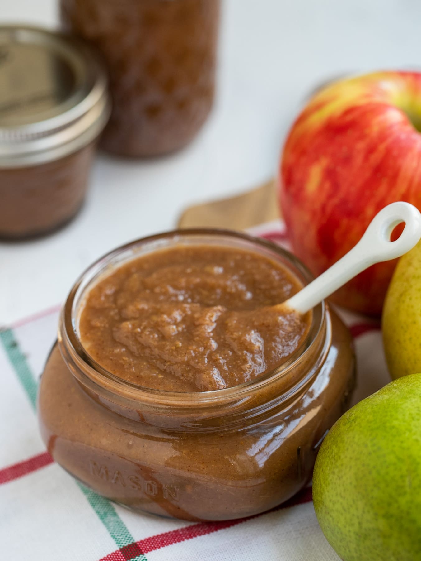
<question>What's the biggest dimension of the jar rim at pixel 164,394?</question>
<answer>Approximately 8.1 cm.</answer>
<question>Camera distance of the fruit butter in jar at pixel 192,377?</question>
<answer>Approximately 30.5 cm.</answer>
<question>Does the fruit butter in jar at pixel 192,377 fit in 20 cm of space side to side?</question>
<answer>Yes.</answer>
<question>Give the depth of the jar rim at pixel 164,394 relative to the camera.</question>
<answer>Approximately 29.6 cm.</answer>
